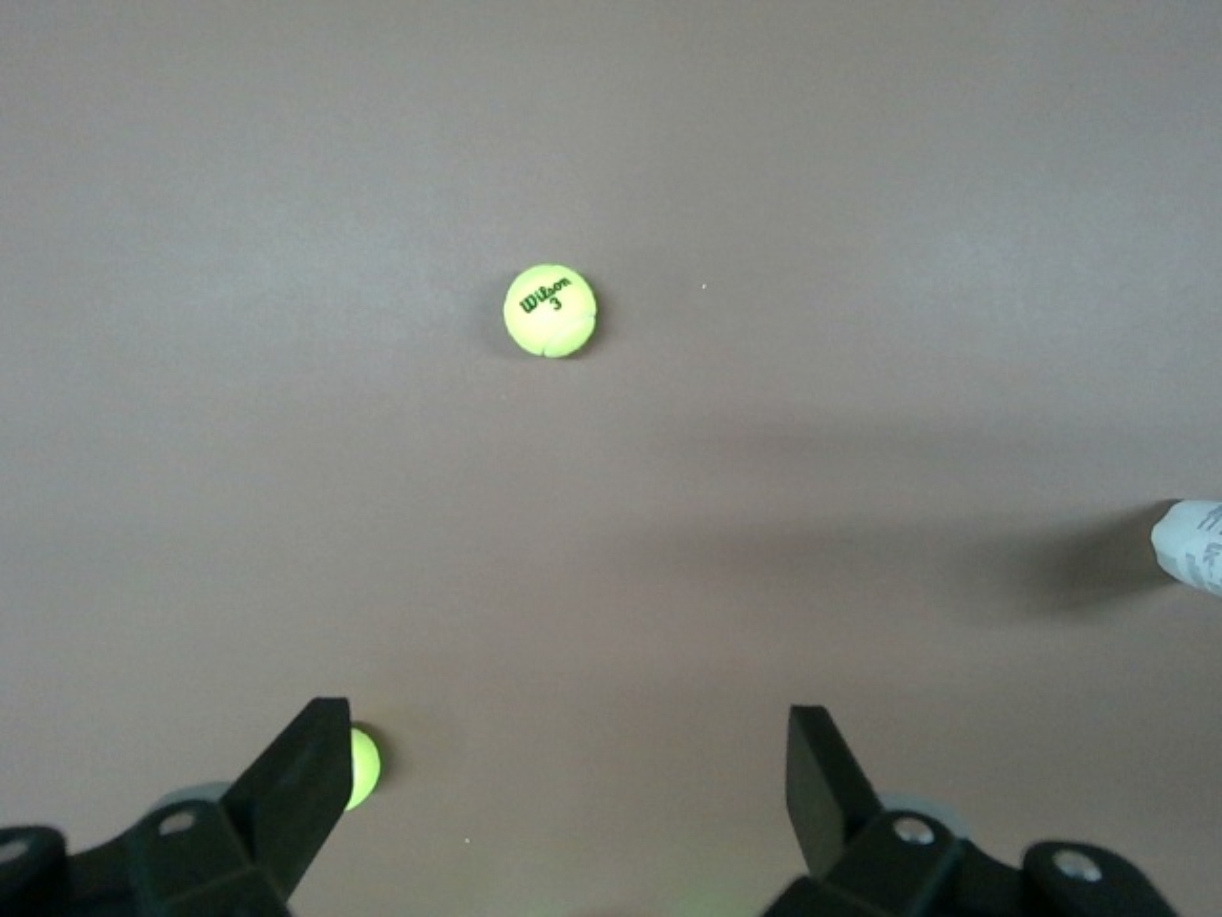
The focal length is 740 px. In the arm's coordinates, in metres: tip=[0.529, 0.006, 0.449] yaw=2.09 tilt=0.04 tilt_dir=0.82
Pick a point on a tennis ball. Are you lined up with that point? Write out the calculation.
Tennis ball: at (548, 300)
Going straight down, the gripper lands at: (598, 473)
Error right in the picture ≈ -0.031 m
Error up in the picture ≈ 0.134 m
Picture right, in the arm's axes = (cos(yaw), sin(yaw)) = (cos(2.09), sin(2.09)) = (-0.496, 0.868)
Picture up, in the arm's axes = (-sin(yaw), cos(yaw)) = (-0.868, -0.496)
Move = error right · picture right + error up · picture up = -0.031 · (-0.496, 0.868) + 0.134 · (-0.868, -0.496) = (-0.101, -0.093) m
Goal = tip + move = (0.529, 0.006) + (-0.101, -0.093) = (0.428, -0.087) m
Length of the move = √((-0.101)² + (-0.093)²) = 0.137 m
Lined up (within 0.02 m)? 0.137 ≥ 0.02, so no
